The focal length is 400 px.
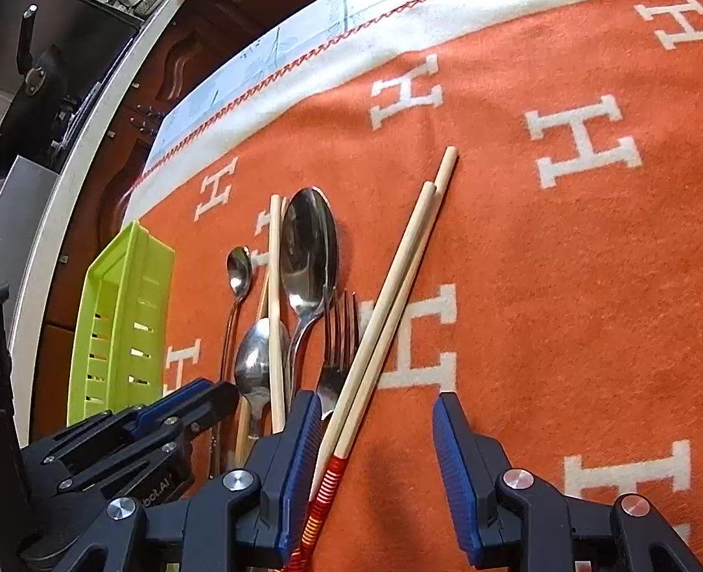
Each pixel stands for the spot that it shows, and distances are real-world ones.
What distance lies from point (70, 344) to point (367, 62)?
50.6cm

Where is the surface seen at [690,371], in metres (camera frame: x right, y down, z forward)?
(0.111, 0.027, 0.094)

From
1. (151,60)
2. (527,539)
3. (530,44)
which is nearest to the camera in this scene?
(527,539)

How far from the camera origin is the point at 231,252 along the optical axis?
243 mm

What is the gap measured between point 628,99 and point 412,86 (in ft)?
0.40

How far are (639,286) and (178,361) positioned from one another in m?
0.28

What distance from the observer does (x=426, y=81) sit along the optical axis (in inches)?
8.17

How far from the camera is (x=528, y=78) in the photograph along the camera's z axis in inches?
6.64

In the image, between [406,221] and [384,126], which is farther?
[384,126]

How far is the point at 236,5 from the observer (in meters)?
0.78

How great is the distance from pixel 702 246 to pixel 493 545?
4.94 inches

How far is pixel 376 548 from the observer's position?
0.14m

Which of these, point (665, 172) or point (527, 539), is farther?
point (665, 172)

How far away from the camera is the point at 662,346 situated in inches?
4.04

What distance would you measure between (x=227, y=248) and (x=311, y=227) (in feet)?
0.33

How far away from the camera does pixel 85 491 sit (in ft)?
0.36

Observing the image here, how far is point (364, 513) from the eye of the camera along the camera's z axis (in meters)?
0.15

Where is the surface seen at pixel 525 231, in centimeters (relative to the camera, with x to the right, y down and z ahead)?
(6.9, -2.2, 14.7)

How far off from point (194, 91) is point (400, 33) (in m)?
0.36

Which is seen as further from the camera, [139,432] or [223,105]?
[223,105]

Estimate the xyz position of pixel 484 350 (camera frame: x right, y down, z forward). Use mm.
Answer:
(50, 24, 142)

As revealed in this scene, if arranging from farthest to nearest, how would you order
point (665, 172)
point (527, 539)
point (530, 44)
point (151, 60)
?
point (151, 60) → point (530, 44) → point (665, 172) → point (527, 539)

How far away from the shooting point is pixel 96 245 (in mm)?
517
